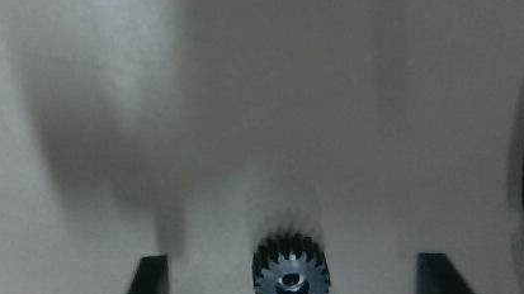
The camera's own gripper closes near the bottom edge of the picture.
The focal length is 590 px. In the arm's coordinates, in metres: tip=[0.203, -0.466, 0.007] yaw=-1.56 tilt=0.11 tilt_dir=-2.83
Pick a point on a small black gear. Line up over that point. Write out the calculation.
Small black gear: at (291, 271)
Where the gripper would land: (290, 274)
Error right in the image: about 0.000 m
Error up in the image: about 0.000 m
Image right, in the arm's axes = (cos(yaw), sin(yaw)) = (cos(-1.56), sin(-1.56)) = (0.011, -1.000)
Image up, in the arm's axes = (-sin(yaw), cos(yaw)) = (1.000, 0.011)
Move = error right * image right + error up * image up = 0.000 * (0.011, -1.000) + 0.000 * (1.000, 0.011) = (0.000, 0.000) m
Goal = tip + move = (0.203, -0.466) + (0.000, 0.000) = (0.203, -0.466) m
Length of the move = sqrt(0.000^2 + 0.000^2) = 0.000 m
Lined up to begin with (within 0.02 m)? 0.000 < 0.02, so yes
